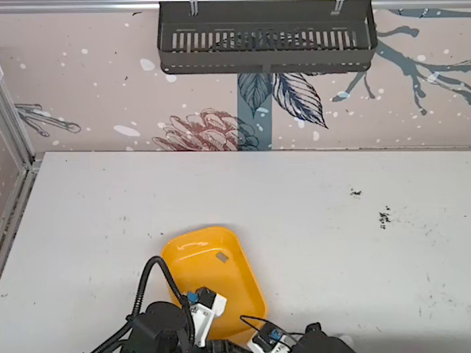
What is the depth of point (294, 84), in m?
1.14
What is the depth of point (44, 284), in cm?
101.0
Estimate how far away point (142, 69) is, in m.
1.10
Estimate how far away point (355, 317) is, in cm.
95.4
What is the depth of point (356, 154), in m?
1.24
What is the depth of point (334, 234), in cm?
108.5
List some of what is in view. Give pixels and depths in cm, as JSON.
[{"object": "black hanging wire basket", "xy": [264, 37], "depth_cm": 105.8}]
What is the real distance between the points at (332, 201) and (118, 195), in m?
0.50
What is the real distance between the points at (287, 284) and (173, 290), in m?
0.31
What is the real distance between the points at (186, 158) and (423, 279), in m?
0.63
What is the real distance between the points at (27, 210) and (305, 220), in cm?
64.2
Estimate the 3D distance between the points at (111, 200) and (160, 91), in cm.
28.1
